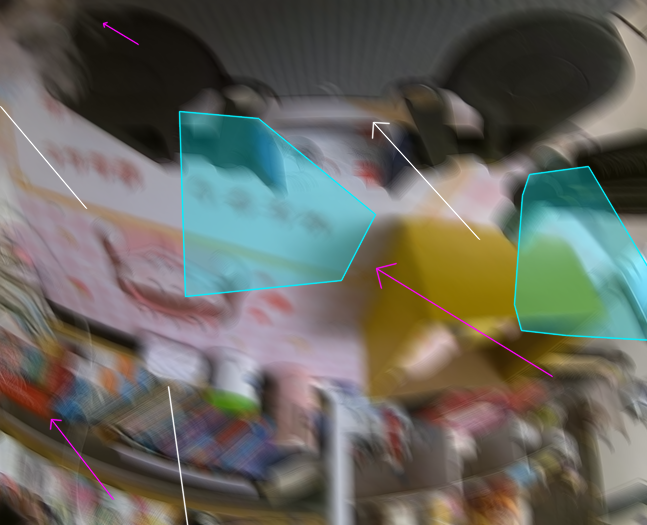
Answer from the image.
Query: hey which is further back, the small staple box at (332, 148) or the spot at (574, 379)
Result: Of the small staple box at (332, 148) and the spot at (574, 379), the one farther from the camera is the spot at (574, 379).
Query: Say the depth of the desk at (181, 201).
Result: From the look of it, the desk at (181, 201) is 27.0 cm from the camera.
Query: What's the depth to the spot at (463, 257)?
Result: Relative to the camera, the spot at (463, 257) sits at a depth of 25.9 cm.
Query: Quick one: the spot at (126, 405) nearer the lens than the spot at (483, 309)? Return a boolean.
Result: false
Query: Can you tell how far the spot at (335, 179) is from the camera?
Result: In this image, the depth of the spot at (335, 179) is roughly 13.0 cm.
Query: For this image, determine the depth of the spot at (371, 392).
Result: The depth at the spot at (371, 392) is 34.7 cm.
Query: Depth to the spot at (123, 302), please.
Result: From the lens, the spot at (123, 302) is about 41.4 cm away.
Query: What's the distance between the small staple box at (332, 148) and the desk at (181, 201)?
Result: The straight-line distance between the small staple box at (332, 148) and the desk at (181, 201) is 21.3 cm.
